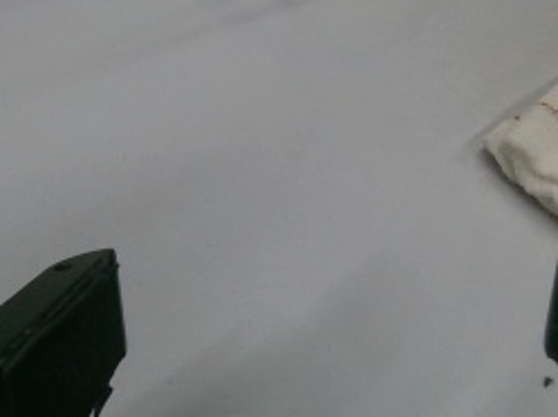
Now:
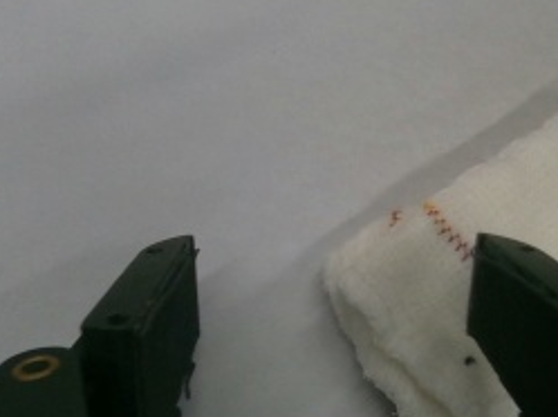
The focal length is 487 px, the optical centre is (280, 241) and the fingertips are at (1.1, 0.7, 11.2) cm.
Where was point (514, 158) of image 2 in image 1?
out of view
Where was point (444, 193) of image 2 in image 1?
[547, 98]
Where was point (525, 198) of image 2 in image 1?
out of view
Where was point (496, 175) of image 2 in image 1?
out of view
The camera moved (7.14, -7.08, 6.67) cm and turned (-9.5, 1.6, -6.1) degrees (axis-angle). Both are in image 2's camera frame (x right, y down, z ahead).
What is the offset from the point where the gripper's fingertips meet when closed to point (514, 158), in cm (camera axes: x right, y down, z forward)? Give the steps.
Match in image 1: out of view, so can't triangulate
Depth ~ 13.0 cm
Right of the camera = (x - centre x) * depth / focal length = (514 - 280) * 13.0 / 487 = 6.2 cm
Down from the camera = (y - centre y) * depth / focal length = (158 - 241) * 13.0 / 487 = -2.2 cm
Offset = (right, down, depth) - fingertips = (6.2, -2.2, 13.0) - (1.1, 0.7, 11.2) = (5.1, -2.9, 1.8) cm
If I closed now, would that point be between the fingertips? no
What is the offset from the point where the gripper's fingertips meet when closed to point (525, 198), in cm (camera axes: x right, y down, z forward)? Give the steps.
Match in image 1: out of view, so can't triangulate
Depth ~ 12.5 cm
Right of the camera = (x - centre x) * depth / focal length = (525 - 280) * 12.5 / 487 = 6.3 cm
Down from the camera = (y - centre y) * depth / focal length = (198 - 241) * 12.5 / 487 = -1.1 cm
Offset = (right, down, depth) - fingertips = (6.3, -1.1, 12.5) - (1.1, 0.7, 11.2) = (5.2, -1.8, 1.3) cm
If I closed now, would that point be between the fingertips? no
